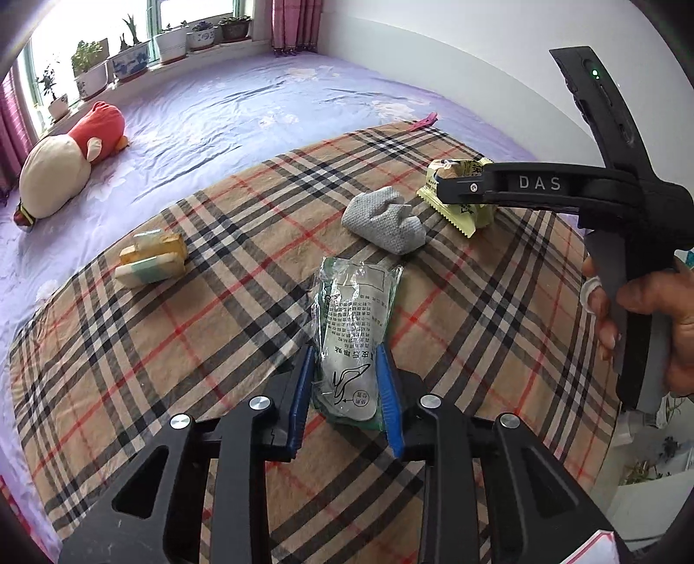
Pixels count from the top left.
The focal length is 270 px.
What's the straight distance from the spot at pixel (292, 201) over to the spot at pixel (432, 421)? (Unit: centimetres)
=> 17.4
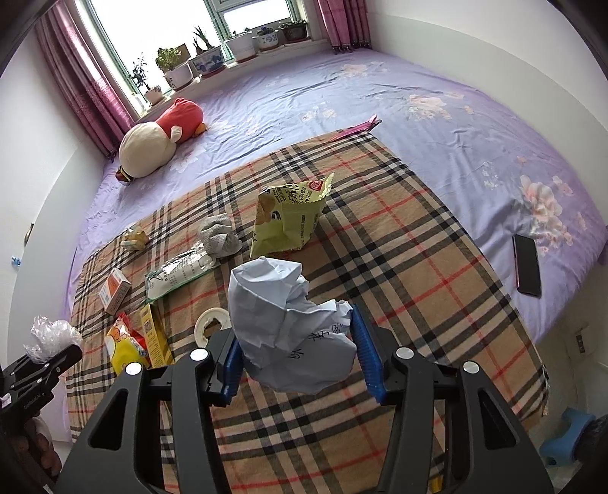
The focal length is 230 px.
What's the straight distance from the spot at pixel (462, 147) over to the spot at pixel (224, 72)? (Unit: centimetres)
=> 151.1
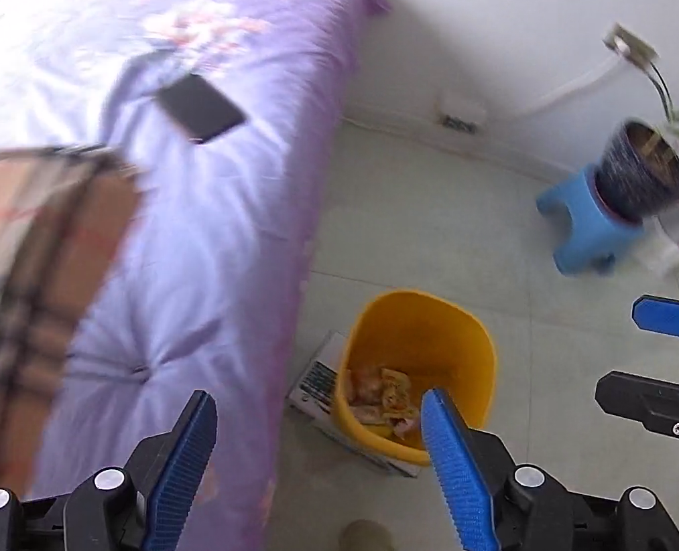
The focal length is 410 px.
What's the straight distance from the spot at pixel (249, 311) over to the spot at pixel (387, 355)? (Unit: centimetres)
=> 36.6
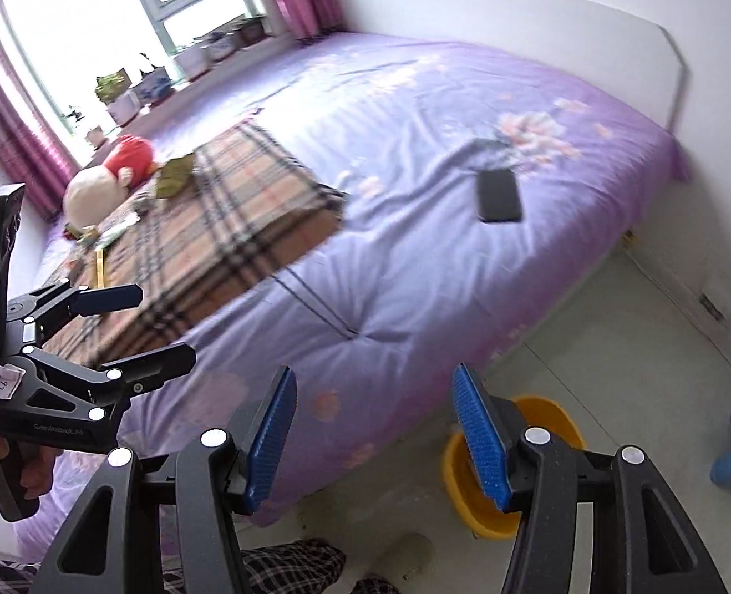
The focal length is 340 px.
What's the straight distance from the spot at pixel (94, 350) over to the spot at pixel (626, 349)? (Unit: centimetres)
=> 117.5
